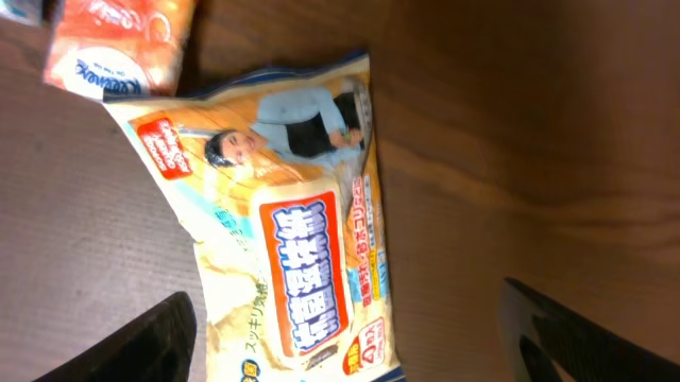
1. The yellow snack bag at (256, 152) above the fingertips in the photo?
Yes.
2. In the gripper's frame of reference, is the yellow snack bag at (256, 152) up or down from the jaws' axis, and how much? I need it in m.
Up: 0.020 m.
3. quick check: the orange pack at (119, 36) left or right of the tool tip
Left.
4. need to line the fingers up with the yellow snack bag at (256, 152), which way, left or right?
Left.
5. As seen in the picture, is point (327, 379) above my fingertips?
No.
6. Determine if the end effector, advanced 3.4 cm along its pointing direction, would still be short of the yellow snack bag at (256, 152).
Yes.
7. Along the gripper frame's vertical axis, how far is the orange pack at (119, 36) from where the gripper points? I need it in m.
Up: 0.070 m.
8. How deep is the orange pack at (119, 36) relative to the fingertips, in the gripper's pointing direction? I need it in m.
0.097 m.
